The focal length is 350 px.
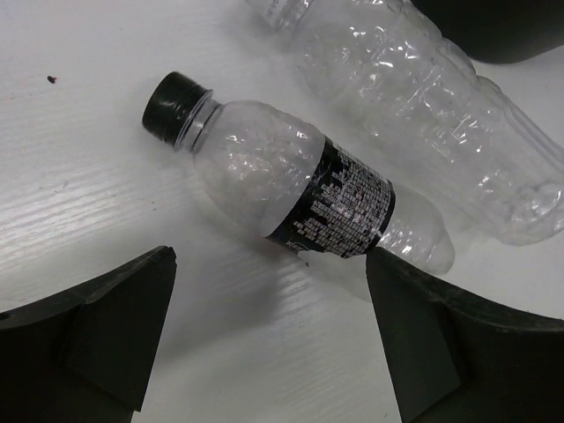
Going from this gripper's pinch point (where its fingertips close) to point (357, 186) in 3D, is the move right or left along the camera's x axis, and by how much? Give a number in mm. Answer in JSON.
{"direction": "right", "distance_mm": 38}

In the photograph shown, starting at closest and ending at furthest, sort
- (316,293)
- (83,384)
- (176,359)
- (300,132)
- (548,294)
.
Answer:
(83,384)
(300,132)
(176,359)
(316,293)
(548,294)

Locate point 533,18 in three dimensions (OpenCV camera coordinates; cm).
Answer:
(14.4, -11.4, 19.7)

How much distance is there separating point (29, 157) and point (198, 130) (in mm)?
79

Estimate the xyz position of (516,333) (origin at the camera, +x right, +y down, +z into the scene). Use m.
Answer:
(0.039, 0.019, 0.056)

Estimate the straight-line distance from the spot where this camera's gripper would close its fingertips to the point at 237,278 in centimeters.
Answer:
4.5

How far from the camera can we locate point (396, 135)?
209 millimetres

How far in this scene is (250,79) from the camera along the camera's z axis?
19.0cm

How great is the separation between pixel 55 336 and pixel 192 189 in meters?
0.114

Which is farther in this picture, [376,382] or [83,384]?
[376,382]

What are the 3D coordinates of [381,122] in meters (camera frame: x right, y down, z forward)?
(0.058, -0.056, 0.206)

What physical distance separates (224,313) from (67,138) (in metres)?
0.115

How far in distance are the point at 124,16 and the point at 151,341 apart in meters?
0.154

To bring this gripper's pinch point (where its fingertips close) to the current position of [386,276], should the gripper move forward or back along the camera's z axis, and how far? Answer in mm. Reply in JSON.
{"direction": "back", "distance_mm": 25}

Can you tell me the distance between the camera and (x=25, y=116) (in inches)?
6.09

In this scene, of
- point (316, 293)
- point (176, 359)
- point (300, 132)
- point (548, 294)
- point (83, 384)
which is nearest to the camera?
point (83, 384)

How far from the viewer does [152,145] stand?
0.172m

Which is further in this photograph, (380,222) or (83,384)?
(380,222)

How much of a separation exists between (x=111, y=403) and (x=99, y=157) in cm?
11.3

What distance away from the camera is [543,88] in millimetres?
269

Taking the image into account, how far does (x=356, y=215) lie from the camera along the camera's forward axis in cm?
14.9

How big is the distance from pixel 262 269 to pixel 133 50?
130 mm

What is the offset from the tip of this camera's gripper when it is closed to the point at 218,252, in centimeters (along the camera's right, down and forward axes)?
(-2.9, 0.3, 3.3)

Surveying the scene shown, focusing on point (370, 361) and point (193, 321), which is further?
point (370, 361)

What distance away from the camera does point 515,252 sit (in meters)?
0.257

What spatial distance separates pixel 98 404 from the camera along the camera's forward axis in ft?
0.291

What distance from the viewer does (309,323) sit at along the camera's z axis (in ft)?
0.655
